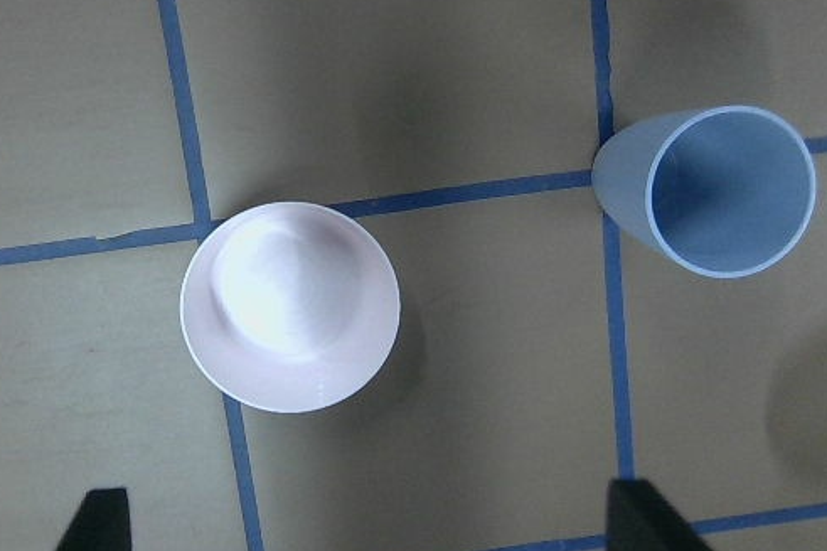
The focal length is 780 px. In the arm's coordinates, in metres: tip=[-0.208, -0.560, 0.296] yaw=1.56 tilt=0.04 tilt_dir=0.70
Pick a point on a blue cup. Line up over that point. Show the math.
Blue cup: at (711, 184)
Spot straight below the gripper: (313, 245)
Offset right in the picture: about 0.221 m
Offset up in the picture: about 0.032 m
Picture right, in the arm's axes = (cos(yaw), sin(yaw)) = (cos(1.56), sin(1.56)) = (0.011, 1.000)
Picture up, in the arm's axes = (-sin(yaw), cos(yaw)) = (-1.000, 0.011)
Move = offset right * picture right + offset up * picture up = 0.221 * (0.011, 1.000) + 0.032 * (-1.000, 0.011) = (-0.030, 0.221) m
New position = tip + move = (-0.208, -0.560) + (-0.030, 0.221) = (-0.238, -0.339) m
Distance to move = sqrt((-0.030)^2 + 0.221^2) = 0.223 m
Lined up before the move (within 0.02 m)? 0.223 >= 0.02, so no
